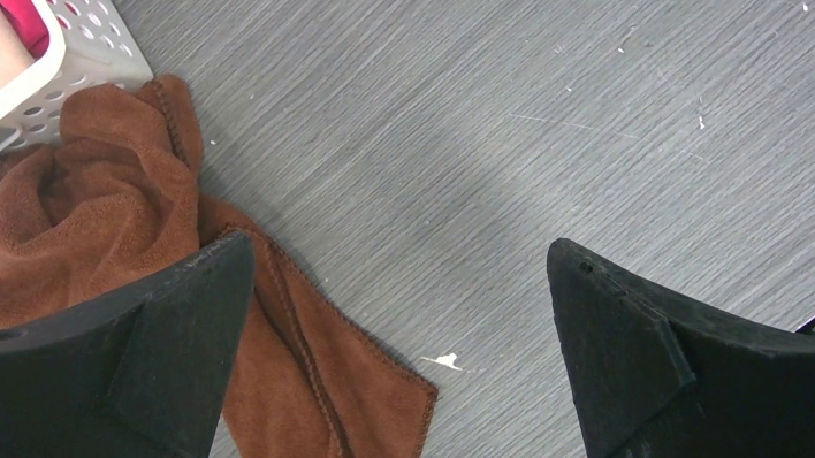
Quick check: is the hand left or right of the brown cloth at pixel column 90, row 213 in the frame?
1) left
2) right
2) right
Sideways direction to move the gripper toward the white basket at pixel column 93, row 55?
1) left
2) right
1) left
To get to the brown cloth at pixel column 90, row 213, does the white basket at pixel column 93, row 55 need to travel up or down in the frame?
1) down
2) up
1) down
